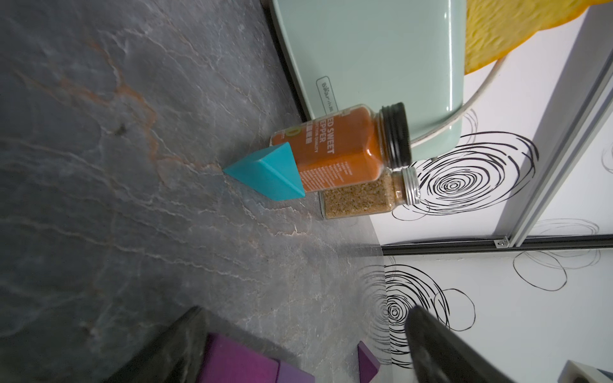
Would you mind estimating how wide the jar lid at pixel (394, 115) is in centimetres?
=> 1.4 centimeters.
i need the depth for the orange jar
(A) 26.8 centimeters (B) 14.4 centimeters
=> (B) 14.4 centimeters
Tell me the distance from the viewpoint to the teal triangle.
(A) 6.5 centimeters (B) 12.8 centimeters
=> (B) 12.8 centimeters
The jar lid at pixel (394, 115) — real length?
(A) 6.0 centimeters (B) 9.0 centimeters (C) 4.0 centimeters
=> (C) 4.0 centimeters
